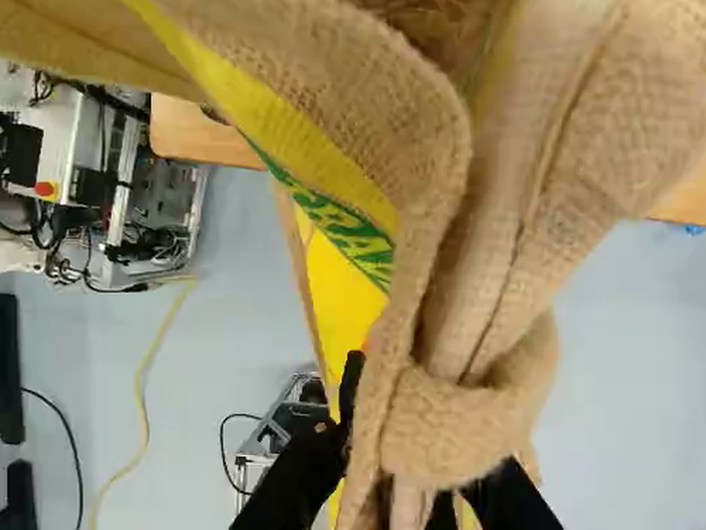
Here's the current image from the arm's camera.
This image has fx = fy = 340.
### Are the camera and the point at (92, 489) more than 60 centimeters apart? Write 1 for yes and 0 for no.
1

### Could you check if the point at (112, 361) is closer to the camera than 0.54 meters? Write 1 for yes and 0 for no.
0

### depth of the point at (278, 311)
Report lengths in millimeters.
1242 millimeters.

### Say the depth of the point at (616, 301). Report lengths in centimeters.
110.8 centimeters.

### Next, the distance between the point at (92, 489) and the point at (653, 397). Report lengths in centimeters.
216.6 centimeters.

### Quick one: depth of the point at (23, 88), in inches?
28.9 inches.

